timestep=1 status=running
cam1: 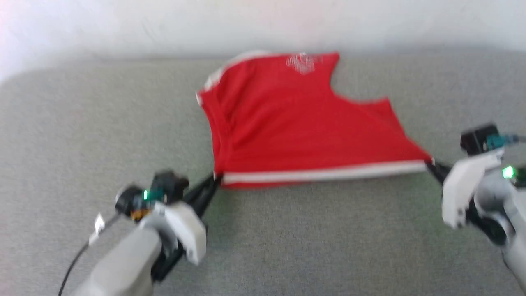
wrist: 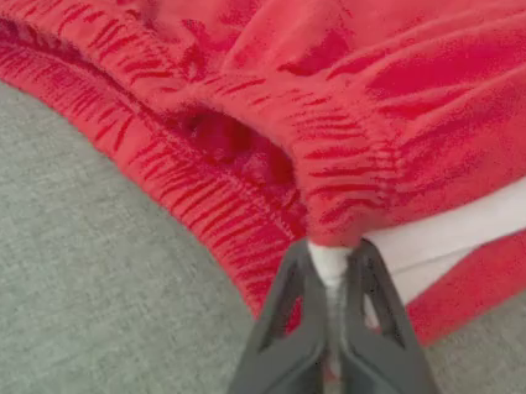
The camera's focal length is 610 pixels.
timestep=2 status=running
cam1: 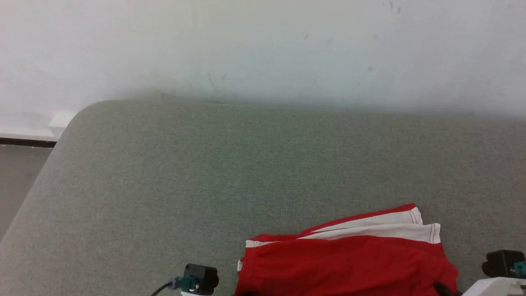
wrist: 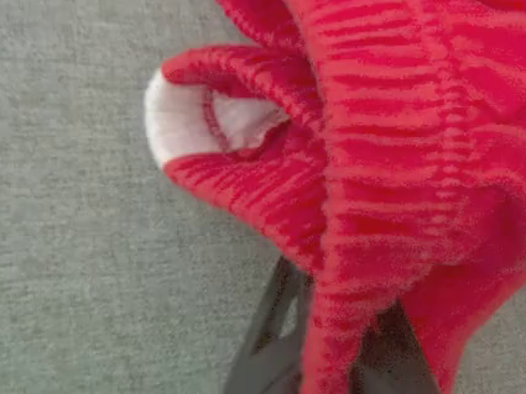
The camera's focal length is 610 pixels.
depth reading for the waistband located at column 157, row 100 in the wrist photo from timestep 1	16.6 cm
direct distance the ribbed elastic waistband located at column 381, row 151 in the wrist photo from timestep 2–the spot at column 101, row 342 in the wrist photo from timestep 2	7.6 cm
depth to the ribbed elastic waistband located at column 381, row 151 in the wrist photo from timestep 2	8.3 cm
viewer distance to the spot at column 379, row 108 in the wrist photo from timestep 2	8.4 cm
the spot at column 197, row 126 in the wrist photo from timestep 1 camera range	16.5 cm
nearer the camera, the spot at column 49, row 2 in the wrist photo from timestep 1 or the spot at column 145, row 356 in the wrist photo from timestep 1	the spot at column 145, row 356 in the wrist photo from timestep 1
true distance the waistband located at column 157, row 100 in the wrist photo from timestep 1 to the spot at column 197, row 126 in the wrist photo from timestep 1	1.2 cm
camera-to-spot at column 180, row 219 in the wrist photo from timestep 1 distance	15.7 cm
